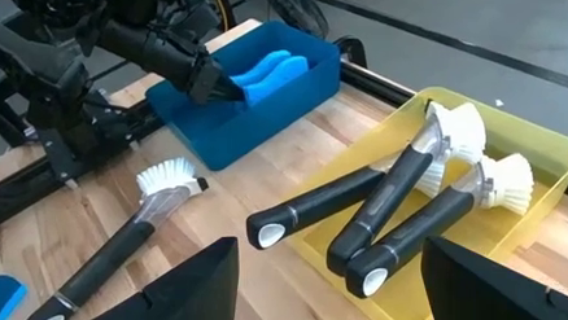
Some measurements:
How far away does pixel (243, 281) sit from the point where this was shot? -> 17.5 inches
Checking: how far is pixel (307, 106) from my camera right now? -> 24.5 inches
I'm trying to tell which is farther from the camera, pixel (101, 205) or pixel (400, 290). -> pixel (101, 205)
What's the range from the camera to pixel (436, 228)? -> 14.3 inches
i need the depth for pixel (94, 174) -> 25.5 inches
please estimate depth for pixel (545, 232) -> 15.6 inches
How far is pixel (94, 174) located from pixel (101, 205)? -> 3.1 inches
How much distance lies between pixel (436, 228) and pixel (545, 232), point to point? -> 5.0 inches
